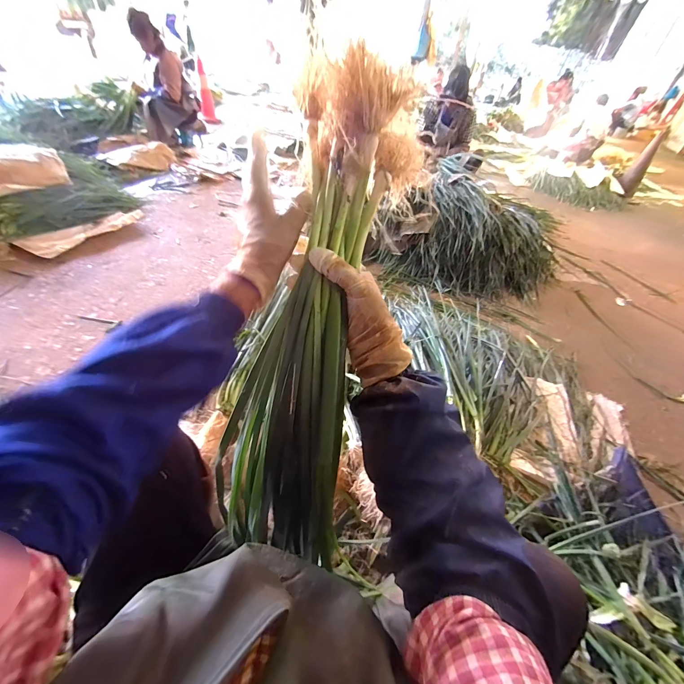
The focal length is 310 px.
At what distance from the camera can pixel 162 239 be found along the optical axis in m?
1.775

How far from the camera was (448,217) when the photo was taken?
1.681 m

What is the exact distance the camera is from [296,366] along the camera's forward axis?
325mm

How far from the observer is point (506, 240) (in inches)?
64.83

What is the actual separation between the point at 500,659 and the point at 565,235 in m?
2.818

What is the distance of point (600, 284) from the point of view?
185.7 cm

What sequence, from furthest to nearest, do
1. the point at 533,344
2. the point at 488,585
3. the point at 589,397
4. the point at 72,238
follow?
1. the point at 72,238
2. the point at 533,344
3. the point at 589,397
4. the point at 488,585

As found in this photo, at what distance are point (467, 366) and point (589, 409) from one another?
0.543 m

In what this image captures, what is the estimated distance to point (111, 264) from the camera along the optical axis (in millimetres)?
1543

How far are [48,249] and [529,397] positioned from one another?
7.257ft

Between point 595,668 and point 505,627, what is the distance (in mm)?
570

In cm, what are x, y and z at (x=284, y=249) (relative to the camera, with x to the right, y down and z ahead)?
(-6.2, -9.9, 33.1)

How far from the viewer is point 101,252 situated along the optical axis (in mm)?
1589

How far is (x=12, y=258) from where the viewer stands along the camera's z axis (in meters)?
1.560

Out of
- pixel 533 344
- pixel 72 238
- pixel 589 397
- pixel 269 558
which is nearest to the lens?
pixel 269 558

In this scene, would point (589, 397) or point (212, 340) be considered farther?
point (589, 397)

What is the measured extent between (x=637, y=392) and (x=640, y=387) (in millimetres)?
43

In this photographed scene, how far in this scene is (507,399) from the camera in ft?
3.042

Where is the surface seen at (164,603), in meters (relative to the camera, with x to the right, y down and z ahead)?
(-0.142, 0.209, 0.247)

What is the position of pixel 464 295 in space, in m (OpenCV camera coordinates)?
(0.638, -0.242, 1.610)

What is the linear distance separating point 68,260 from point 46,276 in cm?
13.1

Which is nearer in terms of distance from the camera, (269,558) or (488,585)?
(488,585)

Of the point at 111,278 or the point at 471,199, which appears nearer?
the point at 111,278
